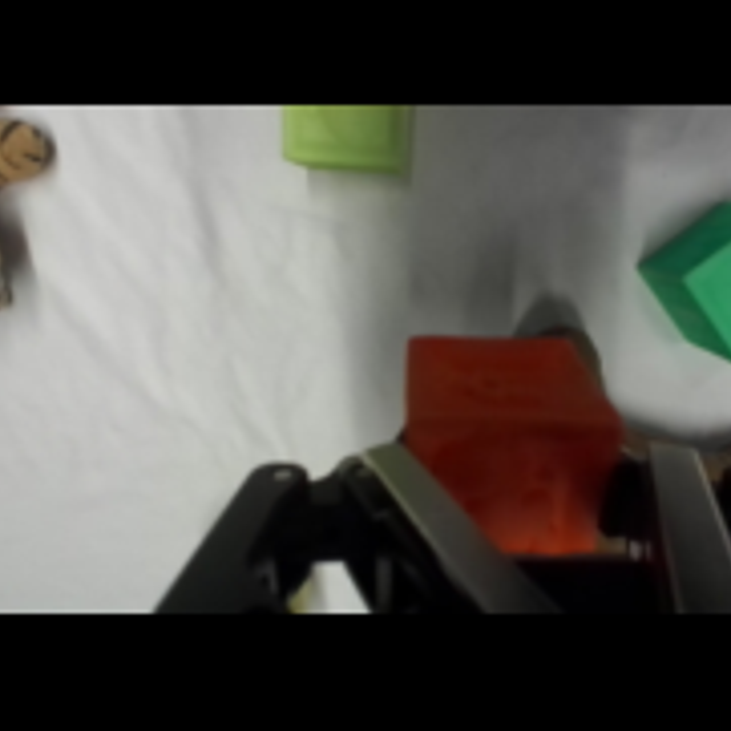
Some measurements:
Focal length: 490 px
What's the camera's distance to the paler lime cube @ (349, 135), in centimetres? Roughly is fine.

21

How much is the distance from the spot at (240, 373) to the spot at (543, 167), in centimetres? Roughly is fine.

21

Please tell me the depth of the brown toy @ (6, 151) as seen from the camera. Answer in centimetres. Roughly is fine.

26

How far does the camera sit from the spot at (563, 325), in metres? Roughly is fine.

0.27

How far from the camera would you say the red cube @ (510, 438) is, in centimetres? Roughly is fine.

12

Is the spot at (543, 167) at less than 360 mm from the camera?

yes

